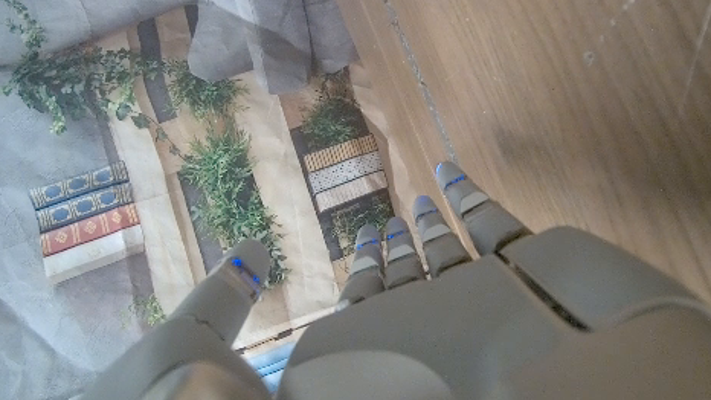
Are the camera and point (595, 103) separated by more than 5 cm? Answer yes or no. yes
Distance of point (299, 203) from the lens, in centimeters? 55.8
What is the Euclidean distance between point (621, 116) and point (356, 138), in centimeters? 47.0
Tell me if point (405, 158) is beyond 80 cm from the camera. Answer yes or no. no
